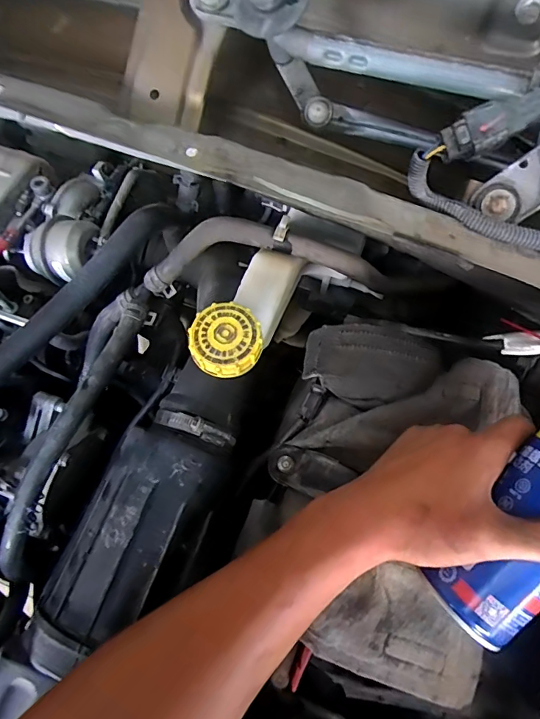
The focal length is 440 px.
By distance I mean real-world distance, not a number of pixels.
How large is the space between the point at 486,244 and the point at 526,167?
59 mm

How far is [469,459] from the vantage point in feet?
0.893

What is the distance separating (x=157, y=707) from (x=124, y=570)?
9.8 centimetres

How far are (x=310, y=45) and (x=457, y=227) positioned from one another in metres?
0.164

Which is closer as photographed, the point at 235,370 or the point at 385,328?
the point at 235,370

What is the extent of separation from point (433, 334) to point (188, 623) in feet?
0.927

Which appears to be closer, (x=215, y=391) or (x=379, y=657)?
(x=379, y=657)

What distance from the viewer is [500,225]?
0.291 m

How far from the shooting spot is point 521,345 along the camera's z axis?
13.56 inches

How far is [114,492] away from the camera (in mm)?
341

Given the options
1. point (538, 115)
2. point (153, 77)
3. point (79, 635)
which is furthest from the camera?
point (153, 77)

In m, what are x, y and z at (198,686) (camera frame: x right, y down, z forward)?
(-0.039, 0.177, 0.237)

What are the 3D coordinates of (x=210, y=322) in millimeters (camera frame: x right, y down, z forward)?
(-43, -26, 311)

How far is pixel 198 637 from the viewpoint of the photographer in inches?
9.79

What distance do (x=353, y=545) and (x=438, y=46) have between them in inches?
17.48

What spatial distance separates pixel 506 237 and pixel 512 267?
2.1cm

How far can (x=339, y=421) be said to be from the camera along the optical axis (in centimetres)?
35.2

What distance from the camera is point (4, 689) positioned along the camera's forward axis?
0.952 feet

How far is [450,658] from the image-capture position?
303mm

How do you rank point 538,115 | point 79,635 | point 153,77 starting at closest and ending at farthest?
point 538,115 → point 79,635 → point 153,77

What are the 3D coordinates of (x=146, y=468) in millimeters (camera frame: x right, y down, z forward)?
(-95, 85, 339)

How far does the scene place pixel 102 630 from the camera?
0.972ft
